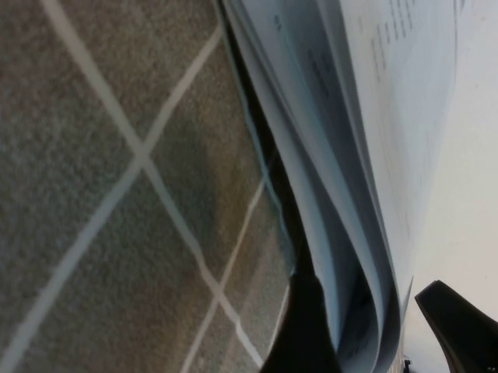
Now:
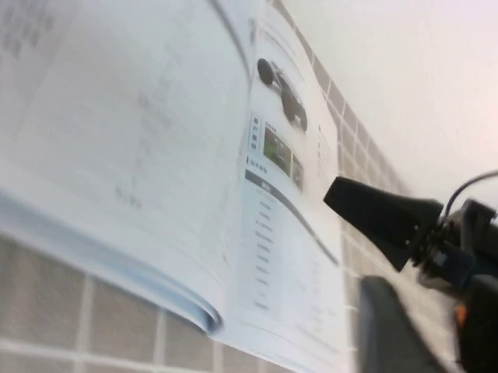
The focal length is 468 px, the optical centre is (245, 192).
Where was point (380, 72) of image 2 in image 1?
[456, 190]
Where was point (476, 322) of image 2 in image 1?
on the gripper
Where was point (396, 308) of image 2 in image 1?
on the gripper
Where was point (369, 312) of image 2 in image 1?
on the gripper
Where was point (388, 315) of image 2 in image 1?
on the gripper
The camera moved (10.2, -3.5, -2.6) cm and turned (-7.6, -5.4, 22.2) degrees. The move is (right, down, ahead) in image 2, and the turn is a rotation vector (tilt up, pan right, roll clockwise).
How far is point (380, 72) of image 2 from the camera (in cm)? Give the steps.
Same point in image 1: (456, 190)
Lens distortion: small
Without the rotation = (456, 190) rotated by (7.6, 5.4, -22.2) degrees = (486, 33)
Disparity in x = 486 - 380 = 106 px
Pixels from centre = 486 - 245 = 241 px
Depth = (focal length * move right - pixels from centre * move ahead) / disparity = (468 * 10.2 - 241 * (-2.6)) / 106 = (4773.6 - (-626.6)) / 106 = 5400.2 / 106 = 50.9 cm
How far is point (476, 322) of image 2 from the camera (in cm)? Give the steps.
Same point in image 1: it moves with the camera, so can't triangulate
Depth by eye ~ 11.0 cm
